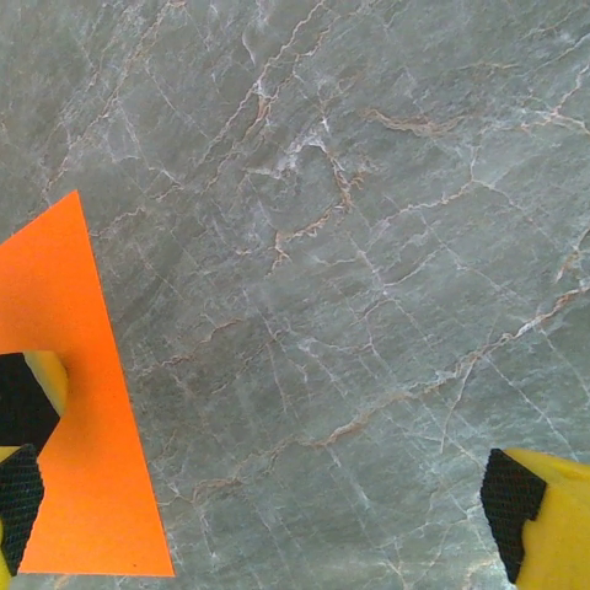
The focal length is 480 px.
In the photo, the orange paper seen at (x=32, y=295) is found to the left of the gripper.
